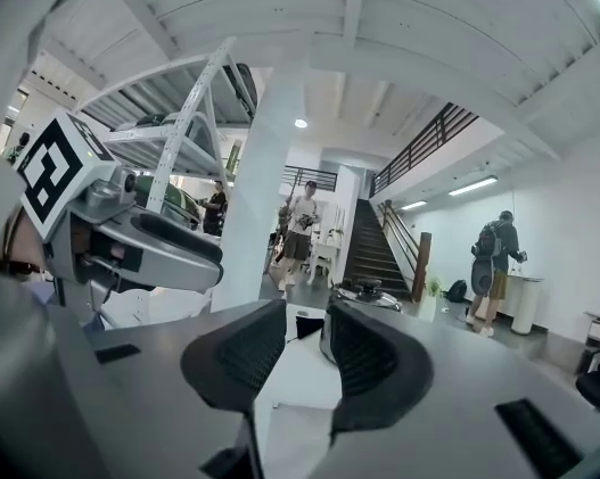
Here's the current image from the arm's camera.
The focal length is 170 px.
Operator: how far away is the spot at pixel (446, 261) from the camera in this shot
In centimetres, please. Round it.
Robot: 332 cm.
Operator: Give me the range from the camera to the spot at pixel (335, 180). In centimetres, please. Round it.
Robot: 674 cm, roughly.
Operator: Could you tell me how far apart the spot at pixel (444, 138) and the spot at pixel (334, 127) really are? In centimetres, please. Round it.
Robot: Around 539 cm, point to point.
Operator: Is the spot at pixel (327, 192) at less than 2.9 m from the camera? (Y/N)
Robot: N
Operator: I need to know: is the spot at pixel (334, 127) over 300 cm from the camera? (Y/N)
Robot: Y
